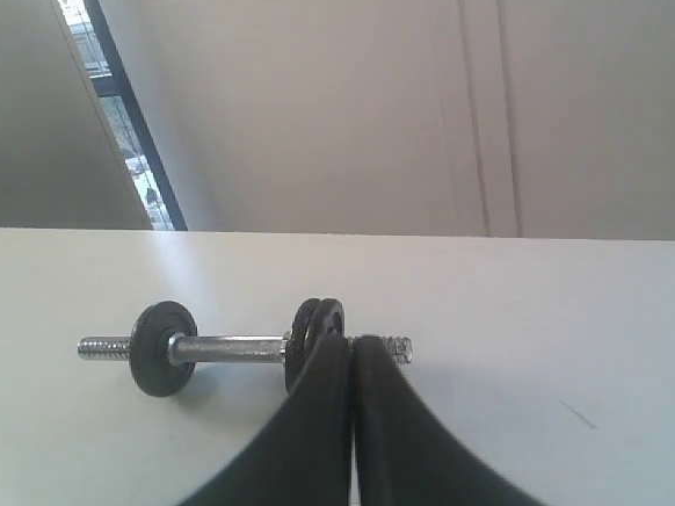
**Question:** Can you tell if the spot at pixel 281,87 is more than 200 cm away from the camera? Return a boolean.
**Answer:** False

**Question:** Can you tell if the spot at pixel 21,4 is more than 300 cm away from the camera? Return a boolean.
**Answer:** False

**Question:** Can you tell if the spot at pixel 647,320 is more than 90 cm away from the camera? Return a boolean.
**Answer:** False

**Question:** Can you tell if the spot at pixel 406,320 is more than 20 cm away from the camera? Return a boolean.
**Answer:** True

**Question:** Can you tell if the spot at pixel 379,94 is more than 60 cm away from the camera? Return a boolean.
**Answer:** True

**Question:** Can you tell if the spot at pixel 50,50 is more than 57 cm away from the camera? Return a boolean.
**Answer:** True

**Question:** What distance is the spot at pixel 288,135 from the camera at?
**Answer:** 112.3 cm.

